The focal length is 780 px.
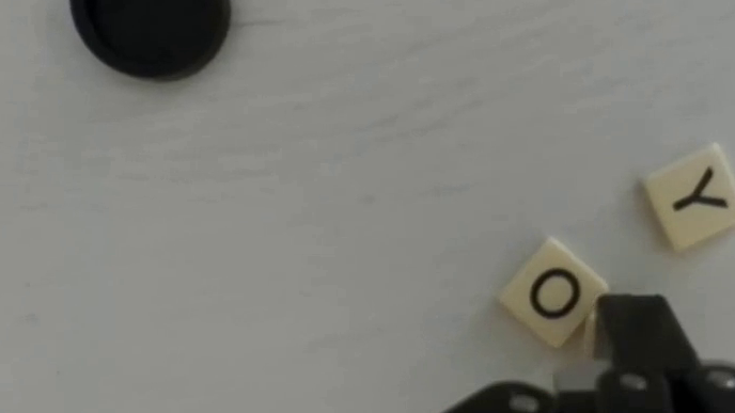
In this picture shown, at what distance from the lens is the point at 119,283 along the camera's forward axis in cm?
18.9

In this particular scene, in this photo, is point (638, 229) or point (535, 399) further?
point (638, 229)

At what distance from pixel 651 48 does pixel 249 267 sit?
0.338ft

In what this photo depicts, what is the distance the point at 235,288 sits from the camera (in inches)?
7.29

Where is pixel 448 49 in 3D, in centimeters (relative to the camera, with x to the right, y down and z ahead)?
(1.8, -3.5, 17.6)

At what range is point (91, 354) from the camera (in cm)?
19.0

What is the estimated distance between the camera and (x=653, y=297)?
158 mm

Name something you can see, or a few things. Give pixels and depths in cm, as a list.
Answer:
- black round cap (151, 0): 18.1 cm

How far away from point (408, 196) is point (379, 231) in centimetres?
1.0

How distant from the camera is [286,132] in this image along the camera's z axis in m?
0.18

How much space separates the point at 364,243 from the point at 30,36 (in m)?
0.09

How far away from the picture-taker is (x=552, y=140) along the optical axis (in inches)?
6.83

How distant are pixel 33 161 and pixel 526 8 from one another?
0.12 m

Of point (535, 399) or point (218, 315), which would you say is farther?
point (218, 315)

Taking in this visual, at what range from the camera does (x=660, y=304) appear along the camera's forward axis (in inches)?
6.01

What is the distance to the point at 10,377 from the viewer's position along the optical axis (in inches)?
7.61

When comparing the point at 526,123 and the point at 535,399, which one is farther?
the point at 526,123

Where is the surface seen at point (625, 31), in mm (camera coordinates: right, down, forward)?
(57, -39, 170)
